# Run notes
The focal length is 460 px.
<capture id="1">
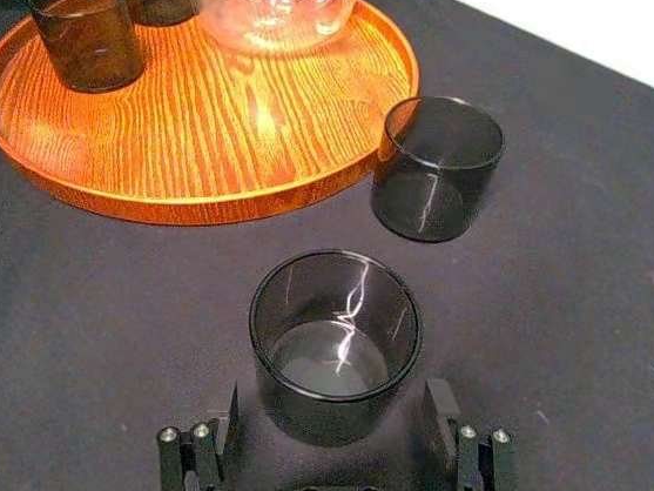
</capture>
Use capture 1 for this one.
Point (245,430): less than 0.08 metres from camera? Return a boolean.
false
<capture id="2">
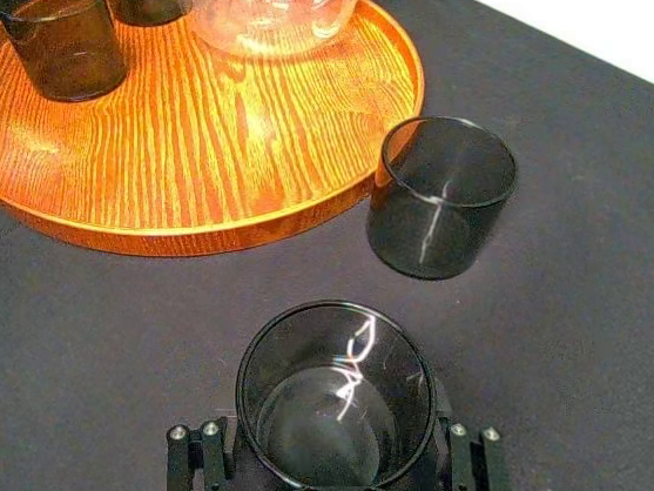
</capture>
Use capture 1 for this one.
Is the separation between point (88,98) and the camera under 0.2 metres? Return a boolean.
false
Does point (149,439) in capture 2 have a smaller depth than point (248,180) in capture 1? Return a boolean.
true
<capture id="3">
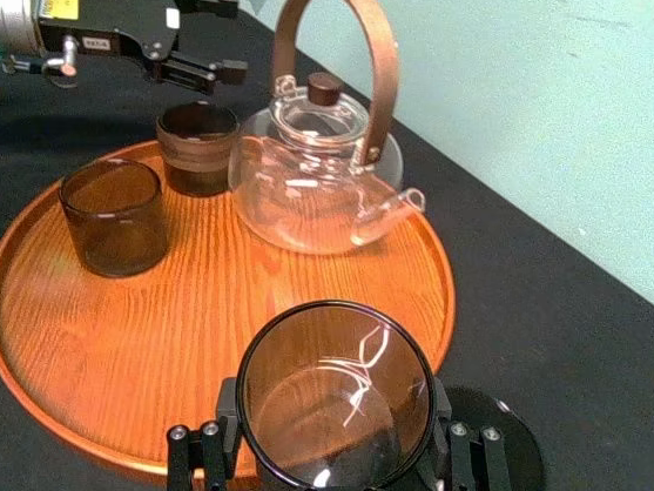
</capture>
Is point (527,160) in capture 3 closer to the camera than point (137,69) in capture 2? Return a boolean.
false
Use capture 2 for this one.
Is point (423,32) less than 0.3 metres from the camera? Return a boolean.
false
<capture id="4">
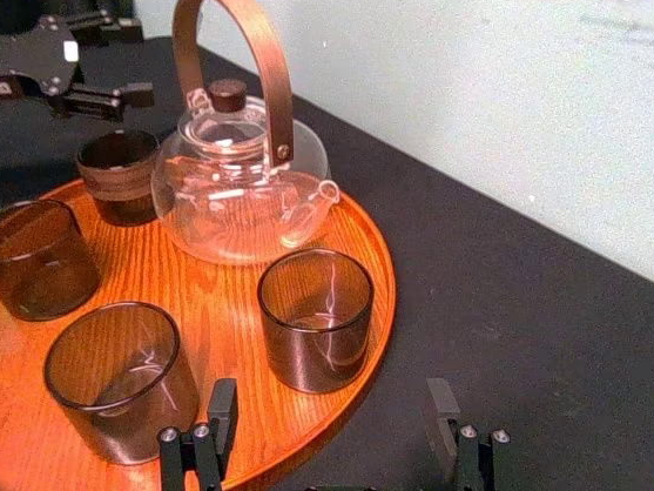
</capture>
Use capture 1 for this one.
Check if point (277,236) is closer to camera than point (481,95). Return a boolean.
true
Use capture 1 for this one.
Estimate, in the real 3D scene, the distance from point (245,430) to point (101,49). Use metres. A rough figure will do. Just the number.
0.28
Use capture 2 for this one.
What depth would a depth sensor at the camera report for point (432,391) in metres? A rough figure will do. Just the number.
0.17
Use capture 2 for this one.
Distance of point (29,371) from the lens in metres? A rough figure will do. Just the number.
0.20
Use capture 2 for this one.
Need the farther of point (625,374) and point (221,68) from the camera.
point (221,68)
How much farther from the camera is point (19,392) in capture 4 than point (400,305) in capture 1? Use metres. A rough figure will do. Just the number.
0.08
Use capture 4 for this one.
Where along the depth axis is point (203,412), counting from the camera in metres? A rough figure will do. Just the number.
0.26
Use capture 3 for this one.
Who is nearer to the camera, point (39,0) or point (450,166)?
point (39,0)
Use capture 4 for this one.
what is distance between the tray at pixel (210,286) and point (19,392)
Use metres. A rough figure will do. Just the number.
0.14
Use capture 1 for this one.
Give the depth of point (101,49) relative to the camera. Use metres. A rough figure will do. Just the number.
0.32
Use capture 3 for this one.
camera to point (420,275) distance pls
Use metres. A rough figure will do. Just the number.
0.37
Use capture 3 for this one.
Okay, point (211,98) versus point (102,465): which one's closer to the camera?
point (102,465)
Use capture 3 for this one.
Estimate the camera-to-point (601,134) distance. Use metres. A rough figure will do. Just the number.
0.40
